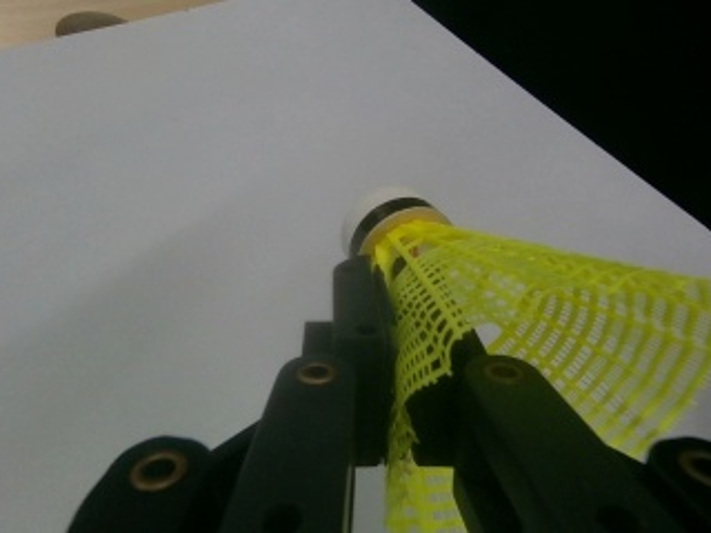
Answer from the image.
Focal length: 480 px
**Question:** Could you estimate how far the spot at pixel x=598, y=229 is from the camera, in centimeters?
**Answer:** It's 33.0 centimeters away.

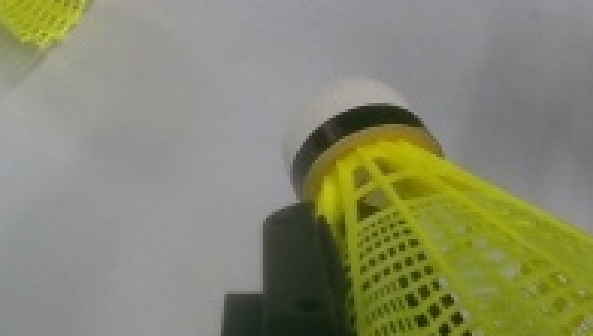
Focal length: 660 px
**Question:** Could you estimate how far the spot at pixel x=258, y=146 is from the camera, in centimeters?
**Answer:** It's 23.2 centimeters away.

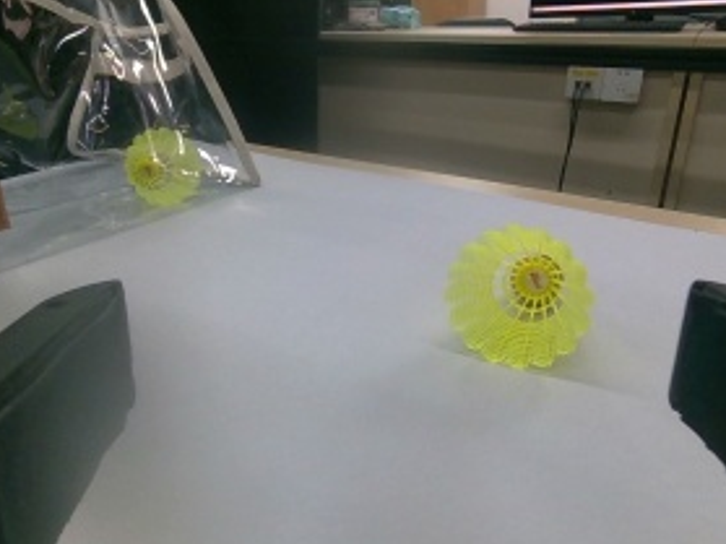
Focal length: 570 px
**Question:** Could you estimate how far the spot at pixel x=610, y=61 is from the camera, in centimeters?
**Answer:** It's 138.1 centimeters away.

